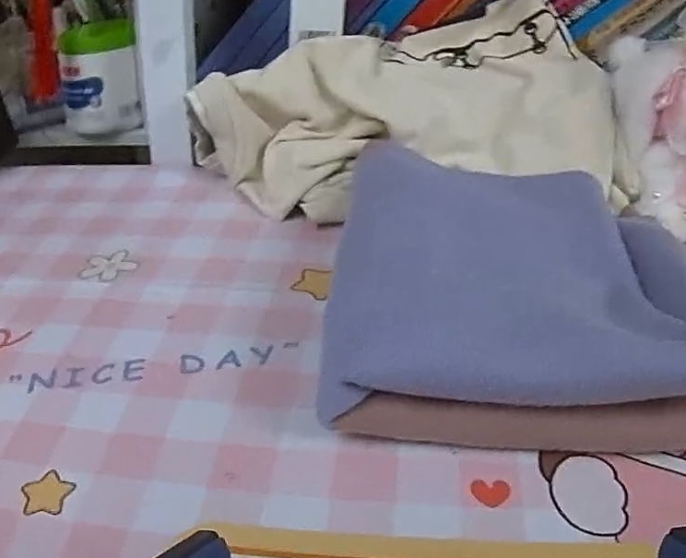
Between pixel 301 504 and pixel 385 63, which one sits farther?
pixel 385 63

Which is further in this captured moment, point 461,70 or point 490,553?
point 461,70

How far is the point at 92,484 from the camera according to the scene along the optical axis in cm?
27.1

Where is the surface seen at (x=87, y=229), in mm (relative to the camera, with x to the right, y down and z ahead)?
(-184, -39, 470)

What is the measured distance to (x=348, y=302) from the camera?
0.981 feet

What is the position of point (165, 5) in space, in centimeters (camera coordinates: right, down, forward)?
(-14.1, -21.3, 49.3)

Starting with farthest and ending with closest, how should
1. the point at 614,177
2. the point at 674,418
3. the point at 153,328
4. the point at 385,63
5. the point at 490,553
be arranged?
the point at 385,63 → the point at 614,177 → the point at 153,328 → the point at 674,418 → the point at 490,553

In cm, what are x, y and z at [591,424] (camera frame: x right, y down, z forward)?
(10.5, 6.1, 27.4)

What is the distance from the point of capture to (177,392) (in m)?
0.32

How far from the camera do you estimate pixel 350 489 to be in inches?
10.63

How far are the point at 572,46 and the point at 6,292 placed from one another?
1.464 ft

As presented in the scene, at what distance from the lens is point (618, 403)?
273 mm

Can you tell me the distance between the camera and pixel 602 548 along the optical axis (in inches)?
9.45

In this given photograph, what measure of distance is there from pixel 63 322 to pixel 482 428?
242 mm

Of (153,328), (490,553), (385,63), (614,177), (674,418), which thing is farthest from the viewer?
(385,63)

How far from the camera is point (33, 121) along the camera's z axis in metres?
0.64

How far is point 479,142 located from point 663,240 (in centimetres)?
16.2

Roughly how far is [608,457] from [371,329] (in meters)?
0.12

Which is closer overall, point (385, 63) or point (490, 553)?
point (490, 553)

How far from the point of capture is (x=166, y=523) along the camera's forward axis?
255 mm

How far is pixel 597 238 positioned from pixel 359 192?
0.447 feet

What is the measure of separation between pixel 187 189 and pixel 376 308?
0.28 meters

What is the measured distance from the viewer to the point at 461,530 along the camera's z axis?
25.1 centimetres
